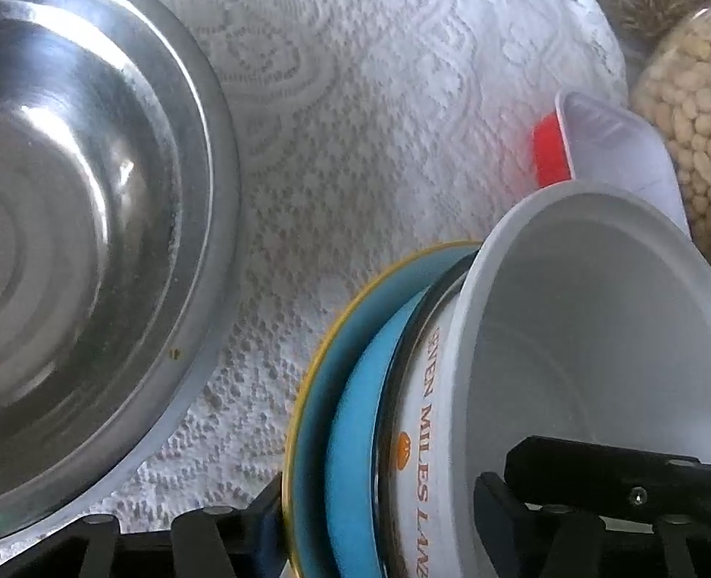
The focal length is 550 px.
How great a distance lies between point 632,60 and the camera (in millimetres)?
415

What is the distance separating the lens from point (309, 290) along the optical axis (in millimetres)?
214

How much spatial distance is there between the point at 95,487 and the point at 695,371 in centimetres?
17.7

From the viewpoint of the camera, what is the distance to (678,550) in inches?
2.77

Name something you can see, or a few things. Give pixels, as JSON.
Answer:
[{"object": "lettered bowl", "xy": [423, 449]}, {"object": "blue plate", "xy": [357, 456]}, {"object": "lace cloth", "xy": [372, 89]}]

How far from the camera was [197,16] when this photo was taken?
22.4cm

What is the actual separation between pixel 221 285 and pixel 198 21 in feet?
0.516

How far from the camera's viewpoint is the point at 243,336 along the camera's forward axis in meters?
0.196

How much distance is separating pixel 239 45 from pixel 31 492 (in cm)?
20.4

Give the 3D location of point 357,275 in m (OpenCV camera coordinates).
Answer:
(0.001, -0.006, 0.228)

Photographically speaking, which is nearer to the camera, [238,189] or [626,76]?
[238,189]

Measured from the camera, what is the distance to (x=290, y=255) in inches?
8.43

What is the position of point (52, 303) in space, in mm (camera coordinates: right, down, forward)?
(-97, 2, 158)

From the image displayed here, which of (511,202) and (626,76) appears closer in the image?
(511,202)

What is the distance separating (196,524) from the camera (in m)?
0.090

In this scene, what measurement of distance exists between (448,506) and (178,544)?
0.046m

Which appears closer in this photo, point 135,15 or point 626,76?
point 135,15

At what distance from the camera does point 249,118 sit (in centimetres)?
22.3
